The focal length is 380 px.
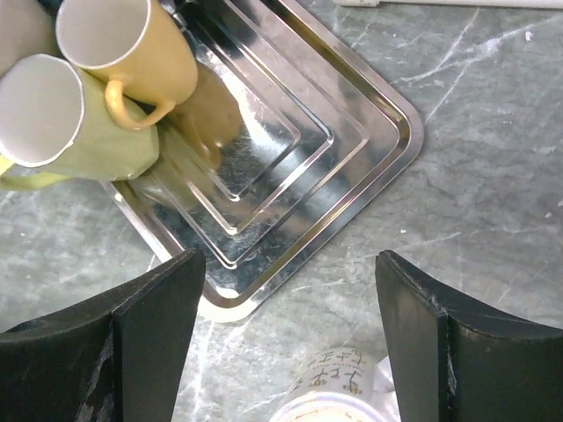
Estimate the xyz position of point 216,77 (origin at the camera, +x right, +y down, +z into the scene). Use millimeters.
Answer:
(-63, -132, 380)

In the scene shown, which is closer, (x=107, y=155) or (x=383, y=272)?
(x=383, y=272)

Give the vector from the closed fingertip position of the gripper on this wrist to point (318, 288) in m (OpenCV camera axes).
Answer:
(0.030, 0.050, 0.184)

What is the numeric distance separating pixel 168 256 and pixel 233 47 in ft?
0.697

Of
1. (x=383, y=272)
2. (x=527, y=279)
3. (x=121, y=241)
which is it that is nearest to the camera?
(x=383, y=272)

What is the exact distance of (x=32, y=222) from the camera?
410 millimetres

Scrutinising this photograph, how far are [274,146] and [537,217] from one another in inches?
9.19

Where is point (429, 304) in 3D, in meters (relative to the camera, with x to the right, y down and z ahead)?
(0.034, 0.022, 0.087)

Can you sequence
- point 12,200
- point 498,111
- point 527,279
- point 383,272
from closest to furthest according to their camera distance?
point 383,272
point 527,279
point 498,111
point 12,200

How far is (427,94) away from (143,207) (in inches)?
11.27

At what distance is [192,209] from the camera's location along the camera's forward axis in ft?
1.210

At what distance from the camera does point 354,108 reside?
344 millimetres

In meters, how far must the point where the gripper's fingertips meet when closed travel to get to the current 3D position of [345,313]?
0.196

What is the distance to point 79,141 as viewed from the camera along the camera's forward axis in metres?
0.276

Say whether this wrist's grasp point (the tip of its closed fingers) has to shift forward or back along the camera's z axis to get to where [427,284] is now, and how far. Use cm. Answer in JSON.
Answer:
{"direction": "back", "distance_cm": 4.9}

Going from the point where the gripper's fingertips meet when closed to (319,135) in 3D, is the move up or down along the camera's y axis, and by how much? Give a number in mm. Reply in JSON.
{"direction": "up", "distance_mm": 87}

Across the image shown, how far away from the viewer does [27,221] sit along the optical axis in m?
0.412

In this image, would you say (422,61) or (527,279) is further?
(422,61)

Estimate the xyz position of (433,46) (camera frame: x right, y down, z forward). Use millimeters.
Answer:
(138, -149, 336)

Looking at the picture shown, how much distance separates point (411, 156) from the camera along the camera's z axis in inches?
12.54

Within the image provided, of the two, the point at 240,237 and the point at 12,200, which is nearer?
the point at 240,237

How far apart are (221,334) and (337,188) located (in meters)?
0.168

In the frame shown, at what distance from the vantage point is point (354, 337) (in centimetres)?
32.1

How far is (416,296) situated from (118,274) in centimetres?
34.7

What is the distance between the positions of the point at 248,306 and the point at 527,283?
0.760 ft

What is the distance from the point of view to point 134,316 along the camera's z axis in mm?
92

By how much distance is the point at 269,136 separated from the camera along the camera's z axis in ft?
1.181
